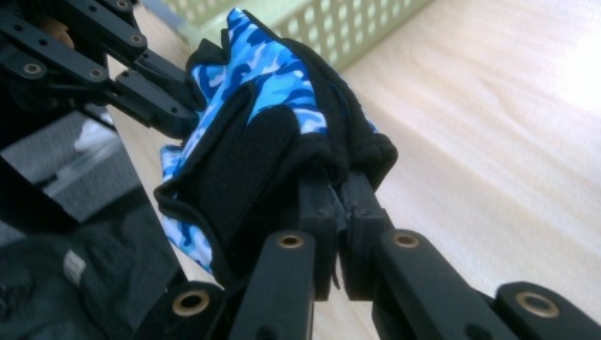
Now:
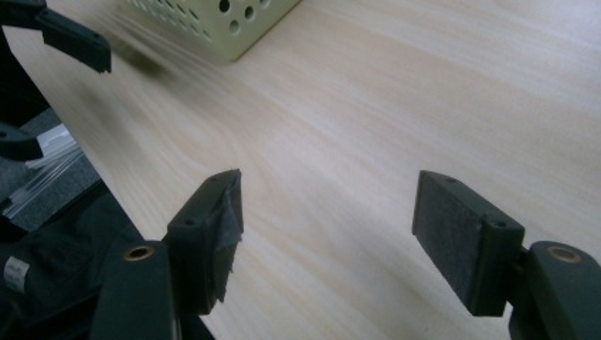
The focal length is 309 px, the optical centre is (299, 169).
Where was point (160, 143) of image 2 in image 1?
hidden
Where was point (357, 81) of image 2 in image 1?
hidden
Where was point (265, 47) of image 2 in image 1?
hidden
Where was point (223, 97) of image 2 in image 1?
hidden
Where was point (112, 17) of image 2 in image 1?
[176, 61]
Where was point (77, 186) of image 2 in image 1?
[115, 172]
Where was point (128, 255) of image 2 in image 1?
on the gripper
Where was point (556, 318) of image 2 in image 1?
on the gripper
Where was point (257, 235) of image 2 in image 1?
hidden
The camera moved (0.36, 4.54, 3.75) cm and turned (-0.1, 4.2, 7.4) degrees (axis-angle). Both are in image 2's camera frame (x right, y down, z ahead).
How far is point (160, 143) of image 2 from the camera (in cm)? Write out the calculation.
Match in image 1: hidden, so can't triangulate
Depth ≈ 20.3 cm
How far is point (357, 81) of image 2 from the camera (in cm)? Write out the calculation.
Match in image 1: hidden, so can't triangulate
Depth ≈ 18.8 cm
